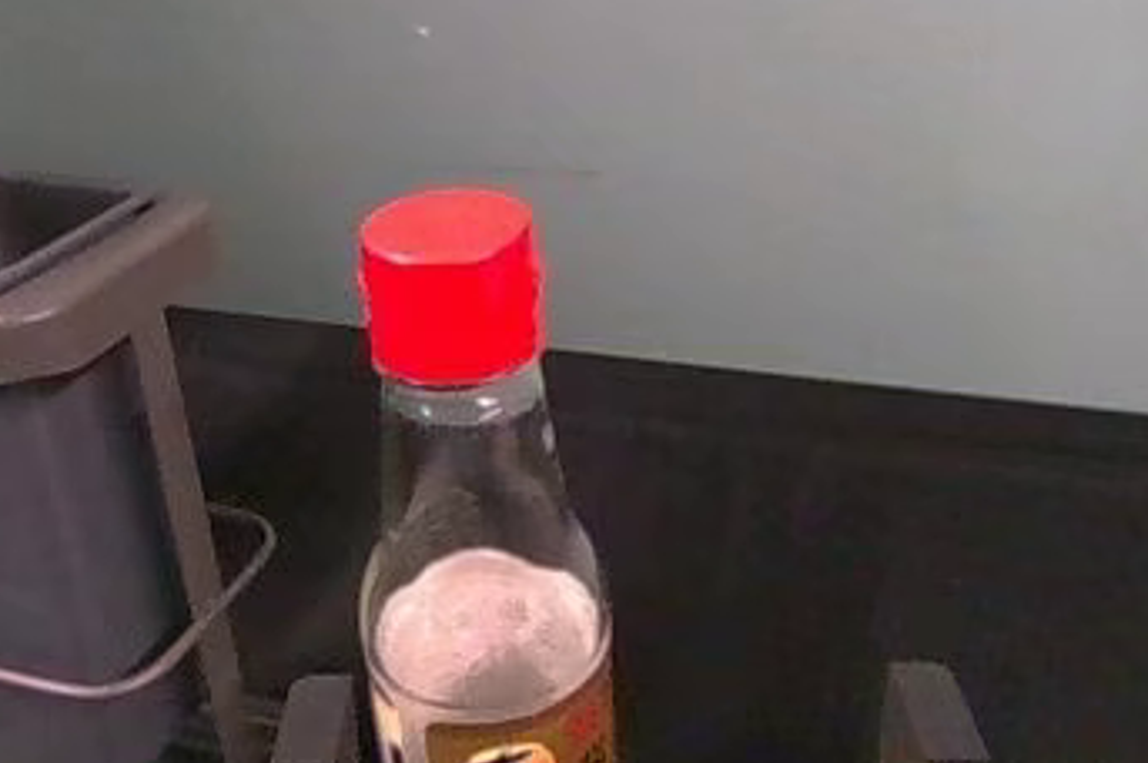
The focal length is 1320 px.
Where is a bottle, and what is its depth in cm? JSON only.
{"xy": [483, 594], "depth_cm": 23.5}
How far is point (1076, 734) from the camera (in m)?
0.338
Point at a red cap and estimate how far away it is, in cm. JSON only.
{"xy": [446, 256], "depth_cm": 21.1}
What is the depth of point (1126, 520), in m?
0.409
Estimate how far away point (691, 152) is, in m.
0.816
